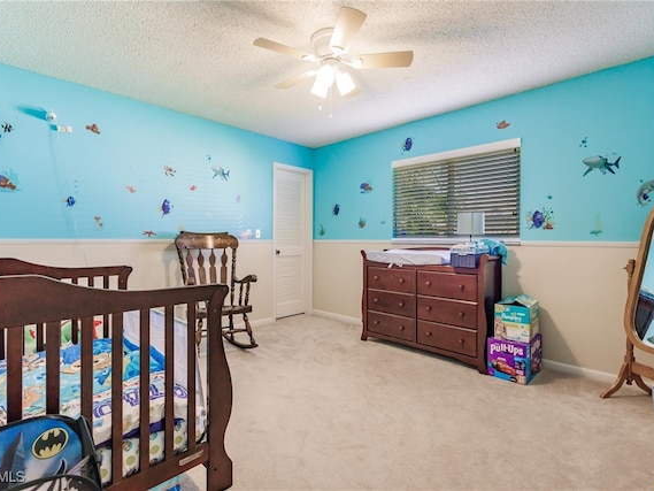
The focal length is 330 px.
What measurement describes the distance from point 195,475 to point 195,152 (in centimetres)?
281

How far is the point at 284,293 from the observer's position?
13.9 feet

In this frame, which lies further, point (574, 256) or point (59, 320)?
point (574, 256)

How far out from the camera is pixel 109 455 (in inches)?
37.2

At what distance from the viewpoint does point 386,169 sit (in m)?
3.76

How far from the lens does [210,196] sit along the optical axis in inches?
134

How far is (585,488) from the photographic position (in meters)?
1.40

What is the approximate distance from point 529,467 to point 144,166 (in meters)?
3.41

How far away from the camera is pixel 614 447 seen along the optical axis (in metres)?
1.67

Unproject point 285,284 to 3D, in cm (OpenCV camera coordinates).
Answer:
(-55, 51, 424)

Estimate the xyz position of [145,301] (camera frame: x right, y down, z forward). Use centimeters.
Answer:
(-57, 18, 100)

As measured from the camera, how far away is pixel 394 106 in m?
3.08

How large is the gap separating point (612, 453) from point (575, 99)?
7.82 feet

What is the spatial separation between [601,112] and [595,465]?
2.33m

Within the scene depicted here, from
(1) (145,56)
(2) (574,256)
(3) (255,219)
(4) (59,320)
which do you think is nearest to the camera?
(4) (59,320)

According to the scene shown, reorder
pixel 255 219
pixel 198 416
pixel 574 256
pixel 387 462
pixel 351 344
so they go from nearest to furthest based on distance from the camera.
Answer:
pixel 198 416, pixel 387 462, pixel 574 256, pixel 351 344, pixel 255 219

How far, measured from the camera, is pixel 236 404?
2017mm

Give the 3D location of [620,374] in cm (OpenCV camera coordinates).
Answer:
(190, 84, 221)

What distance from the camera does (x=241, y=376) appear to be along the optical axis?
243 cm

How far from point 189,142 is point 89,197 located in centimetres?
106

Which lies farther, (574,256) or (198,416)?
(574,256)

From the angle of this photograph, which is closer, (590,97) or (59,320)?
(59,320)

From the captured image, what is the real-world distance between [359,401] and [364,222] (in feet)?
7.47
